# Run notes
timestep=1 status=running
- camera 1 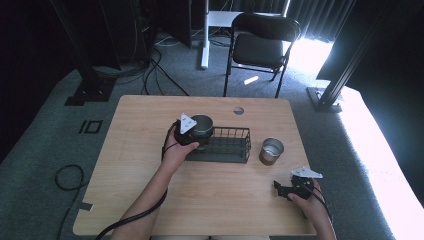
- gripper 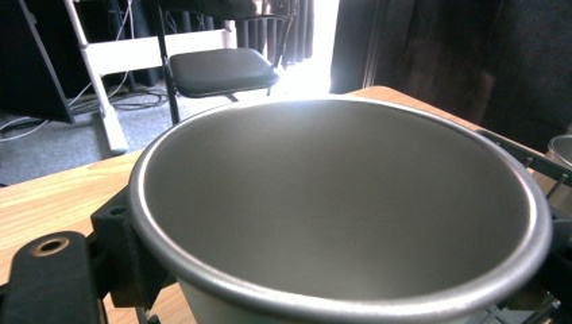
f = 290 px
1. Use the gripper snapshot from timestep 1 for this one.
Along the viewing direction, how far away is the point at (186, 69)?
About 1.04 m
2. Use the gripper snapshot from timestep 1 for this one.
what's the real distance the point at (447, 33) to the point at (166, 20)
About 1.55 m
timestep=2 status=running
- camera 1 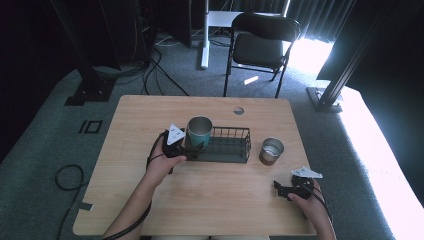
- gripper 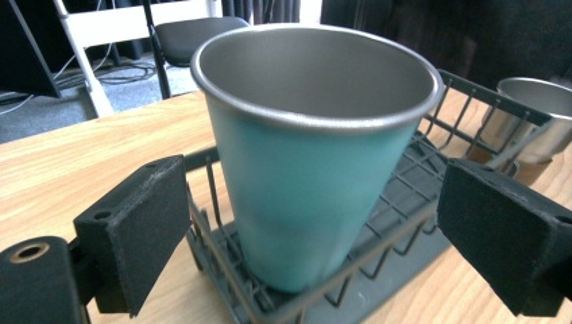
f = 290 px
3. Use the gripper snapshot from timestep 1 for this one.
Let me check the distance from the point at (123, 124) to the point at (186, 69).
About 0.77 m
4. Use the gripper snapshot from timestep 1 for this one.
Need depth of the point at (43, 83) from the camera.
About 1.25 m
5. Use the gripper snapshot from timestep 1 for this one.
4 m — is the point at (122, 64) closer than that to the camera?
Yes
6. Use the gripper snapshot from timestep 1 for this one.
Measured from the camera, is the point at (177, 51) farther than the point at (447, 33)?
Yes
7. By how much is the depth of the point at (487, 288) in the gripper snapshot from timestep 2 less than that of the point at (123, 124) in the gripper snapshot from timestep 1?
1.37 m
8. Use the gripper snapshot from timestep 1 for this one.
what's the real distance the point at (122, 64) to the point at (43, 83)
About 0.36 m
